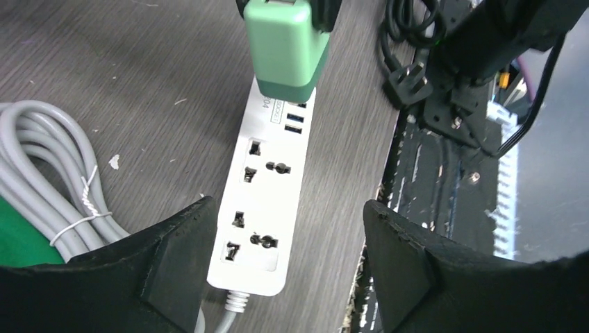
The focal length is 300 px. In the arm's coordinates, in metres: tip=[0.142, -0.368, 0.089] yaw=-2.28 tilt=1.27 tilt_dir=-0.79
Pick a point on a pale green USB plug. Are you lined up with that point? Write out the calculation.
Pale green USB plug: pixel (287, 43)
Going straight down, the gripper lands at: (273, 222)
Gap right in the picture ≈ -0.014 m, after correcting for the viewing angle (in raw pixels, the point is right of the landing spot)
Gap up in the picture ≈ 0.049 m
Picture right, in the arm's axes = (cos(yaw), sin(yaw)) = (cos(-2.28), sin(-2.28)) = (-0.651, -0.759)
Picture up, in the arm's axes = (-sin(yaw), cos(yaw)) = (0.759, -0.651)
Move = gap right × picture right + gap up × picture up = -0.014 × (-0.651, -0.759) + 0.049 × (0.759, -0.651) = (0.046, -0.021) m
Goal = tip + move = (0.142, -0.368) + (0.046, -0.021) = (0.188, -0.389) m
Distance to move = √(0.046² + (-0.021)²) = 0.051 m
Lined up (within 0.02 m)? 0.051 ≥ 0.02, so no
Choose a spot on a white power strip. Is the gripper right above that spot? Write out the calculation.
White power strip: pixel (248, 267)
Going straight down, the gripper lands at: (273, 222)
Gap right in the picture ≈ -0.013 m
Gap up in the picture ≈ -0.027 m
Picture right, in the arm's axes = (cos(yaw), sin(yaw)) = (cos(-2.28), sin(-2.28)) = (-0.651, -0.759)
Picture up, in the arm's axes = (-sin(yaw), cos(yaw)) = (0.759, -0.651)
Move = gap right × picture right + gap up × picture up = -0.013 × (-0.651, -0.759) + (-0.027) × (0.759, -0.651) = (-0.012, 0.027) m
Goal = tip + move = (0.142, -0.368) + (-0.012, 0.027) = (0.130, -0.341) m
Distance to move = √((-0.012)² + 0.027²) = 0.030 m
Lined up (within 0.02 m)? 0.030 ≥ 0.02, so no
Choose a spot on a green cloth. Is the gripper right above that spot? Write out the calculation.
Green cloth: pixel (25, 249)
Going straight down, the gripper lands at: (273, 222)
Gap right in the picture ≈ -0.131 m
Gap up in the picture ≈ -0.020 m
Picture right, in the arm's axes = (cos(yaw), sin(yaw)) = (cos(-2.28), sin(-2.28)) = (-0.651, -0.759)
Picture up, in the arm's axes = (-sin(yaw), cos(yaw)) = (0.759, -0.651)
Move = gap right × picture right + gap up × picture up = -0.131 × (-0.651, -0.759) + (-0.020) × (0.759, -0.651) = (0.070, 0.112) m
Goal = tip + move = (0.142, -0.368) + (0.070, 0.112) = (0.212, -0.256) m
Distance to move = √(0.070² + 0.112²) = 0.132 m
Lined up (within 0.02 m)? 0.132 ≥ 0.02, so no
